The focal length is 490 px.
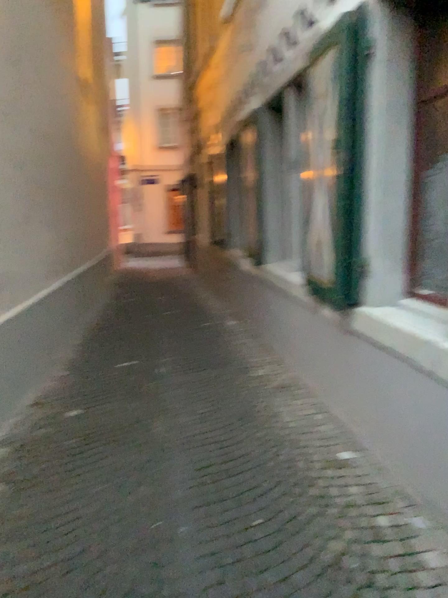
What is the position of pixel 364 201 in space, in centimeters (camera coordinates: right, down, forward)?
(73, -48, 257)

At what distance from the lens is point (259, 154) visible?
4707 mm

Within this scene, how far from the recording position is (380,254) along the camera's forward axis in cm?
262

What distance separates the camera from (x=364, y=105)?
249cm

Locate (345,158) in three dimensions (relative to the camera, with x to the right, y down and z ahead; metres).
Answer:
(0.63, -0.69, 2.55)

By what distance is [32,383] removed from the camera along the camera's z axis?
4016mm

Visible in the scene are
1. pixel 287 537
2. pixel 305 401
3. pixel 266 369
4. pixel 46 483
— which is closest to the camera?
pixel 287 537

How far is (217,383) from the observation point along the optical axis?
4.08m

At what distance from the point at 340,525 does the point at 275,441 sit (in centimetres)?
86

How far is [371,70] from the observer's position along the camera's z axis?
245cm

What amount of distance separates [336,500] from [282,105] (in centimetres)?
291

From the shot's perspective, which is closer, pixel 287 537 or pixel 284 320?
pixel 287 537

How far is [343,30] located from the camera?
244 centimetres

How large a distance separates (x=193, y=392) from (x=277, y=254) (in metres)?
1.32

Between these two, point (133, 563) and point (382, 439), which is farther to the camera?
point (382, 439)

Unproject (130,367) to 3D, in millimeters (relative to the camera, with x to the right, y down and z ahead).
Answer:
(-853, 686, 4570)

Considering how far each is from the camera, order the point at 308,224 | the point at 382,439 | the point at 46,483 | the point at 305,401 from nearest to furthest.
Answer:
the point at 382,439 < the point at 46,483 < the point at 308,224 < the point at 305,401

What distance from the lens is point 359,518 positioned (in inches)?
84.3

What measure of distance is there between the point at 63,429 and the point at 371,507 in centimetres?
193

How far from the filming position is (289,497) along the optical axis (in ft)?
7.69

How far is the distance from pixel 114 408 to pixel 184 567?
177cm

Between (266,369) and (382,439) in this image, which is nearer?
(382,439)

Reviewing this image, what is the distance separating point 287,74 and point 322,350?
6.08 ft
